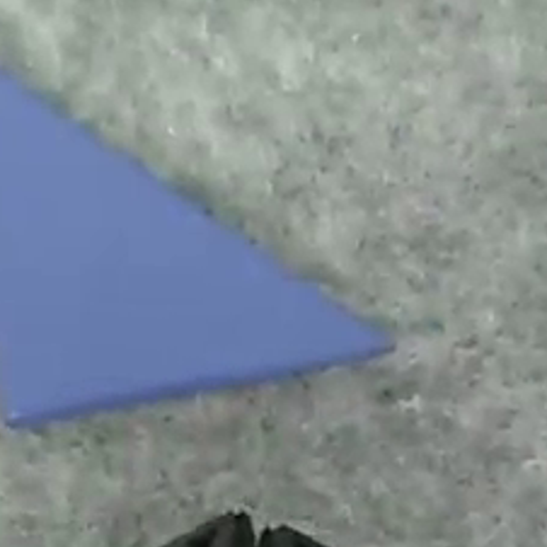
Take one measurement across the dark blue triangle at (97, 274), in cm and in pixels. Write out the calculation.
Actual size ≈ 3.3 cm
Opposite edges: (2, 413), (161, 182)
Size in pixels = √((161 - 2)² + (413 - 182)²) = 280 px
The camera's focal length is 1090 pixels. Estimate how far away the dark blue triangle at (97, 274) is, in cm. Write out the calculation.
Distance from the camera = focal length · actual size / size in pixels = 1090 · 3.3 / 280 = 12.8 cm
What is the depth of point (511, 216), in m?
0.147
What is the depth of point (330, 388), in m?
0.141
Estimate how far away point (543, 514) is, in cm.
14.5
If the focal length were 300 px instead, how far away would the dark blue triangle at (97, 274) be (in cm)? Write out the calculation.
Distance from the camera = focal length · actual size / size in pixels = 300 · 3.3 / 280 = 3.5 cm
